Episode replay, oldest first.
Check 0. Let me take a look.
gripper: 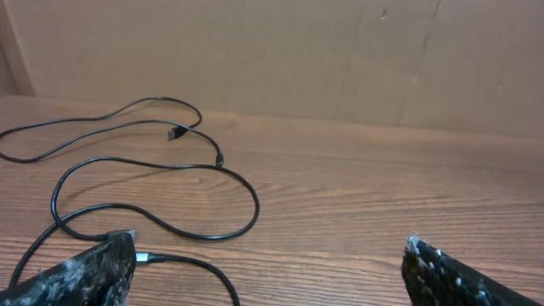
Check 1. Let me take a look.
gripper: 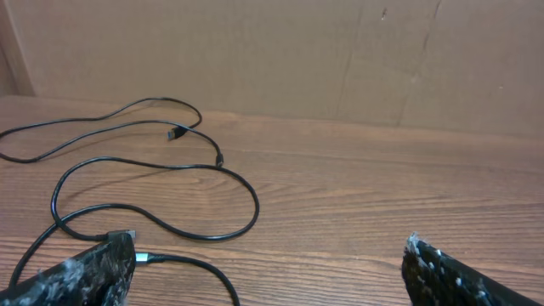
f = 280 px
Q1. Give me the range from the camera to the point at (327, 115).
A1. 0.622 m or so.

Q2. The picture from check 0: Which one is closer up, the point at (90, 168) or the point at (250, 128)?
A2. The point at (90, 168) is nearer the lens.

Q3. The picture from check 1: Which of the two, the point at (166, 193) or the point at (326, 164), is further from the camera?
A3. The point at (326, 164) is the farther one.

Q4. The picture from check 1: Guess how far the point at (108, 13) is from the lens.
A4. The point at (108, 13) sits about 0.523 m away.

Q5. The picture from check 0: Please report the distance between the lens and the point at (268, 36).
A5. The camera is 0.542 m from the point at (268, 36).

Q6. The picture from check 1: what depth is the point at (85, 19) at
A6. Looks like 0.527 m.

